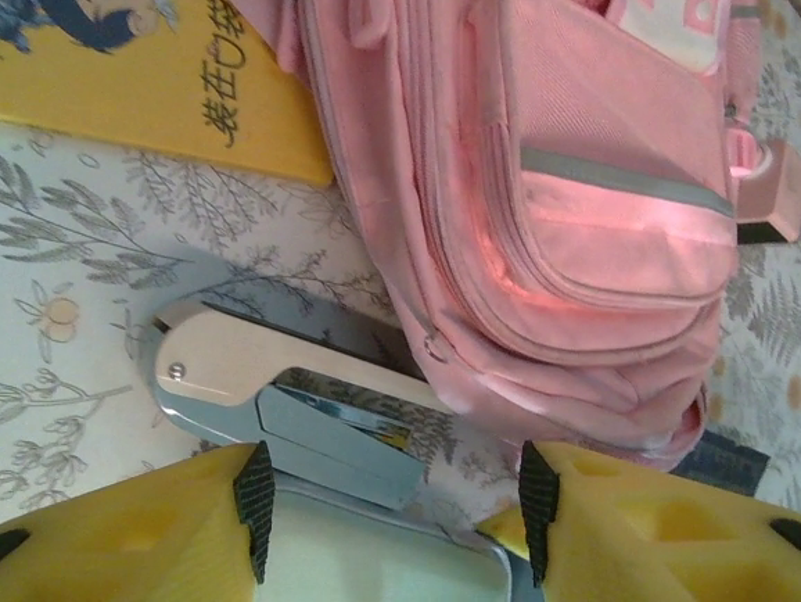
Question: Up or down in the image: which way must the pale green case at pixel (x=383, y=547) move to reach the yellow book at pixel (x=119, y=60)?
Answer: up

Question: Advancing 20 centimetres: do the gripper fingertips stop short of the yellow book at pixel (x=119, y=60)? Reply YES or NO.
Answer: NO

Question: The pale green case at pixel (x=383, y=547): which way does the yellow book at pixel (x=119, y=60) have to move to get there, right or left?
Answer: right

